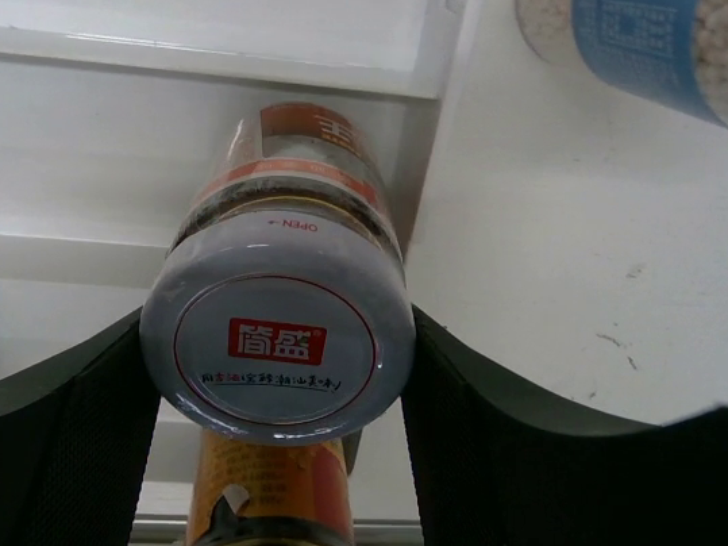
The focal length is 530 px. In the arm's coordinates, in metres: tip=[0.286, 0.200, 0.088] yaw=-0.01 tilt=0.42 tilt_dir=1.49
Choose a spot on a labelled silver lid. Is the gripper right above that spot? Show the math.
Labelled silver lid: pixel (276, 323)
Spot straight below the gripper: (283, 312)
Error right in the image ≈ -0.001 m
Error up in the image ≈ 0.022 m (measured in the arm's xy plane; from this camera angle, the point appears below the landing spot)
Image right, in the arm's axes = (cos(yaw), sin(yaw)) = (cos(-0.01), sin(-0.01)) = (1.000, -0.010)
Image up, in the arm's axes = (-sin(yaw), cos(yaw)) = (0.010, 1.000)
Move = error right × image right + error up × image up = -0.001 × (1.000, -0.010) + 0.022 × (0.010, 1.000) = (-0.001, 0.022) m
New position = tip + move = (0.286, 0.200) + (-0.001, 0.022) = (0.285, 0.222) m
Length of the move = √((-0.001)² + 0.022²) = 0.022 m
Lined up (within 0.02 m)? 0.022 ≥ 0.02, so no
